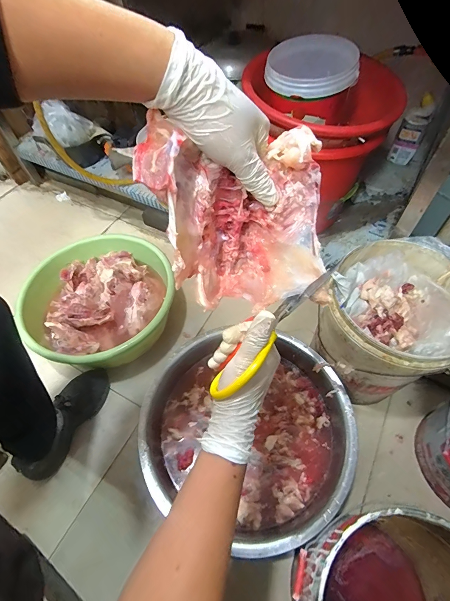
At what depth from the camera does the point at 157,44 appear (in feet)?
0.71

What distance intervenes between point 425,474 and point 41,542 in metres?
0.91

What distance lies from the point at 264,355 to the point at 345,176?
2.311ft

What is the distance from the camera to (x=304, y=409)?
0.78m

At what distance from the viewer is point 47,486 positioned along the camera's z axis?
77.8 centimetres

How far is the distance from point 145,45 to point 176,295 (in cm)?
78.8

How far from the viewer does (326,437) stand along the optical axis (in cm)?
73.6

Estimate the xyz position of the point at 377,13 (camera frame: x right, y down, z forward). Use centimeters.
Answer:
(58.6, -110.2, 119.1)

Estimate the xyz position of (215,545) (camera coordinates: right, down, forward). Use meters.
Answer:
(-0.009, 0.226, 0.286)

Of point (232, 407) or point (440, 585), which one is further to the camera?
point (440, 585)

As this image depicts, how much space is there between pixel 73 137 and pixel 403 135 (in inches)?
46.34

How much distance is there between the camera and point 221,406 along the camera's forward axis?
33.0 centimetres

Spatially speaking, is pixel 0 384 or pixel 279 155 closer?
pixel 279 155

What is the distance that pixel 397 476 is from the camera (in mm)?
755

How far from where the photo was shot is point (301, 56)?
77.3cm

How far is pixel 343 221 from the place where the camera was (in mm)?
1017

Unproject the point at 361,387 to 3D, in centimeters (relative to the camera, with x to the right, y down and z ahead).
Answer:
(33.1, 21.0, 74.8)

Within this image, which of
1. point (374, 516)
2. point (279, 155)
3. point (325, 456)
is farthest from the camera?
point (325, 456)

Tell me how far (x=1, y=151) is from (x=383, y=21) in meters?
1.63

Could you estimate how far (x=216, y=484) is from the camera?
1.008 feet

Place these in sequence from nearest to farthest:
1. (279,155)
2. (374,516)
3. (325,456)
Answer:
(279,155) < (374,516) < (325,456)

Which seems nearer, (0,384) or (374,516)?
(374,516)

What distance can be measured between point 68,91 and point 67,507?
881 millimetres
